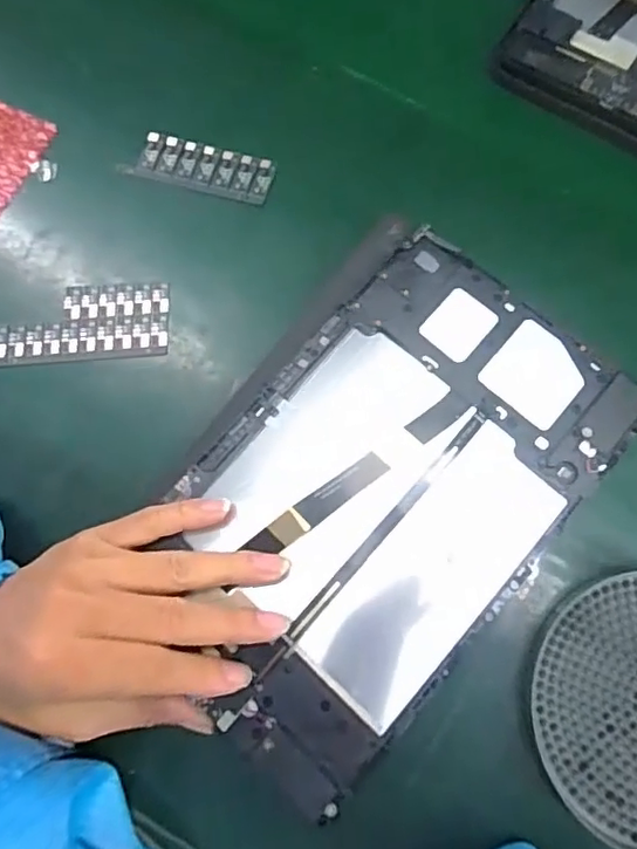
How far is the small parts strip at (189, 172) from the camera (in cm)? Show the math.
Endpoints: (140, 152), (272, 184)
True size ≈ 8.2 cm
Size in the image = sqrt((272 - 140)^2 + (184 - 152)^2) = 136 px
Focal length ≈ 650 px
Depth = focal length * true size / size in the image = 650 * 8.2 / 136 = 39.2 cm
